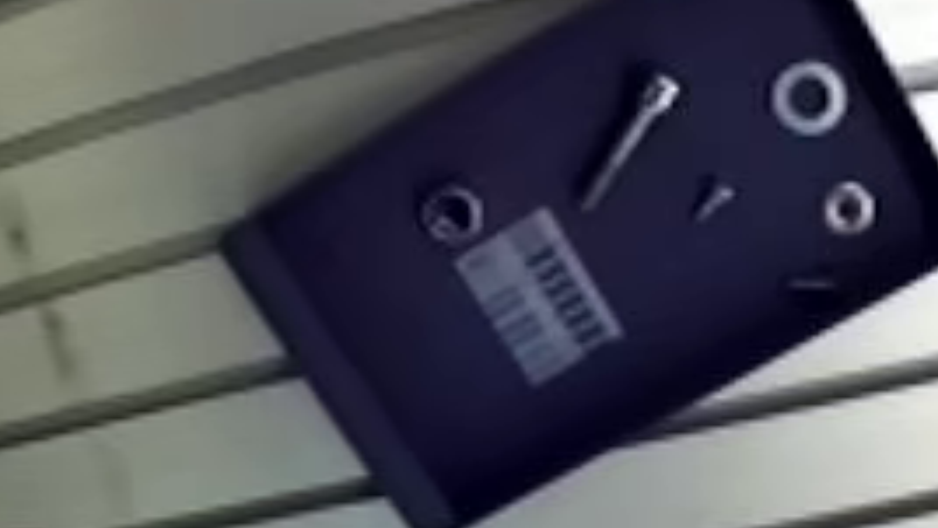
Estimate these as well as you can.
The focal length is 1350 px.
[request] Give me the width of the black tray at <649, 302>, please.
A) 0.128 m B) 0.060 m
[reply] A
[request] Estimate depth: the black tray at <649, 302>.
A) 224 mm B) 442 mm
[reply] B
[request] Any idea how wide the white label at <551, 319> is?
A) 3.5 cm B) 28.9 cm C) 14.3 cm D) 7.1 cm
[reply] A
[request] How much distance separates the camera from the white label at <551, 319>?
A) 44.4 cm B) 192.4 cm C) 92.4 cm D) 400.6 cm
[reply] A
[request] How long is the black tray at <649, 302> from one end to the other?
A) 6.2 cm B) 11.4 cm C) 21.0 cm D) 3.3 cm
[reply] C
